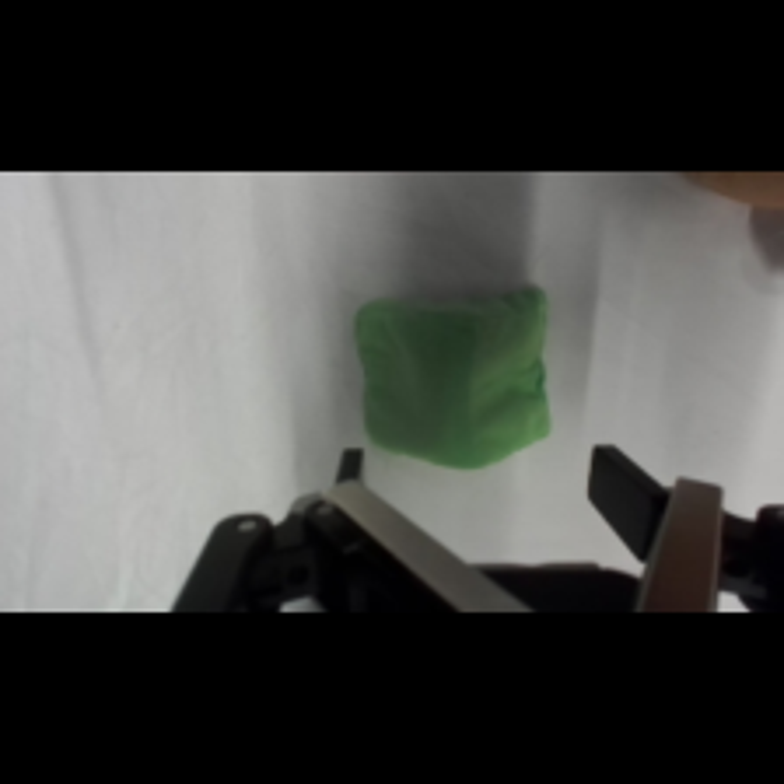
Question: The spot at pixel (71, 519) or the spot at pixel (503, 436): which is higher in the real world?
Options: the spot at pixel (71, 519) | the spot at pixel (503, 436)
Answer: the spot at pixel (503, 436)

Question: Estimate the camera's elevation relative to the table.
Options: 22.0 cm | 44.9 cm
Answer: 22.0 cm

